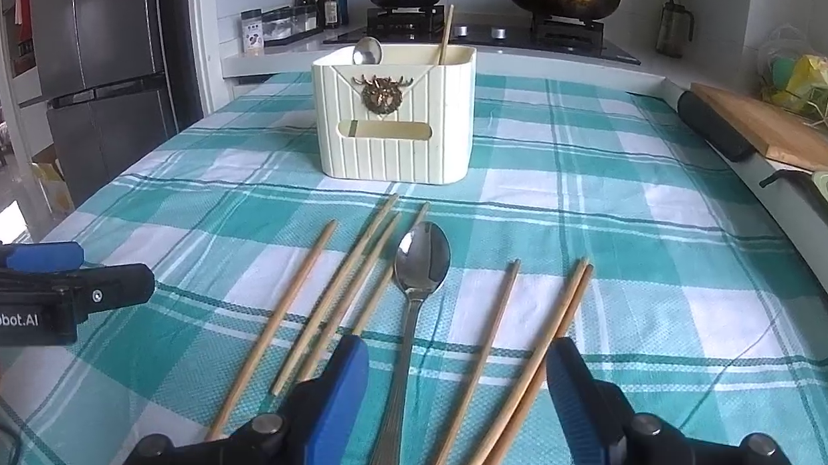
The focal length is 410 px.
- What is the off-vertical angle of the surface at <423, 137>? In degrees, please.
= 2
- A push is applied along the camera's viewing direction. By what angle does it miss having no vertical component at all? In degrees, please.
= 35
